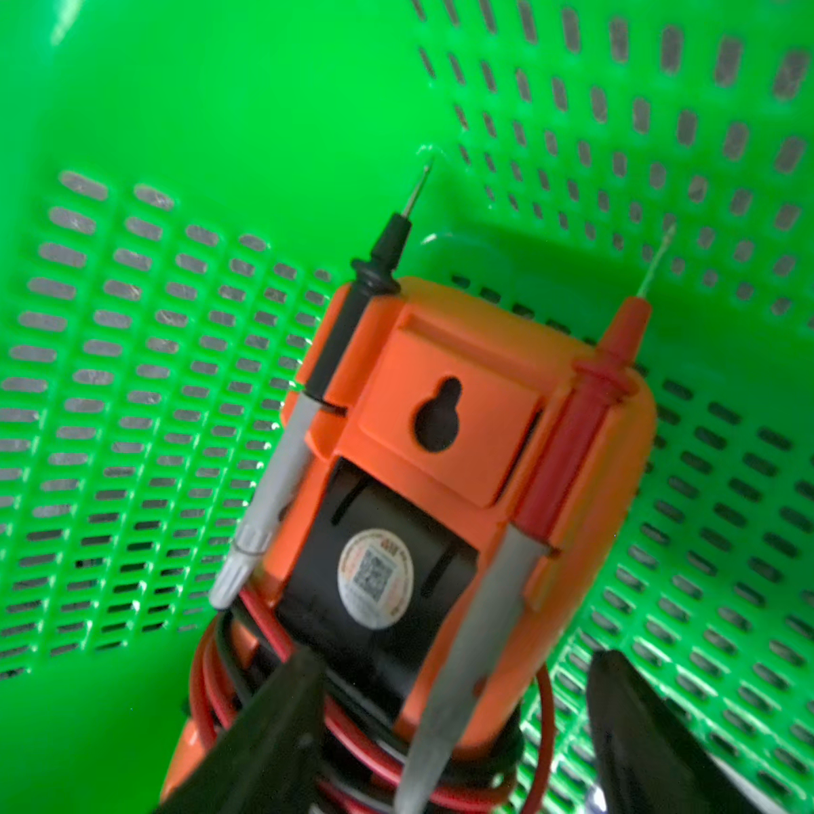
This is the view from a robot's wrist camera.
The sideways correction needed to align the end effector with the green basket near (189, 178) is 6.2 cm left.
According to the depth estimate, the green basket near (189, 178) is 10.2 cm from the camera.
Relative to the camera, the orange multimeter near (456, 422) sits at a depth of 9.8 cm.
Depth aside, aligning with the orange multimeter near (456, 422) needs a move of 0.3 cm left and 4.2 cm up.
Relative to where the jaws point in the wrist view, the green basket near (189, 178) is 8.5 cm up.
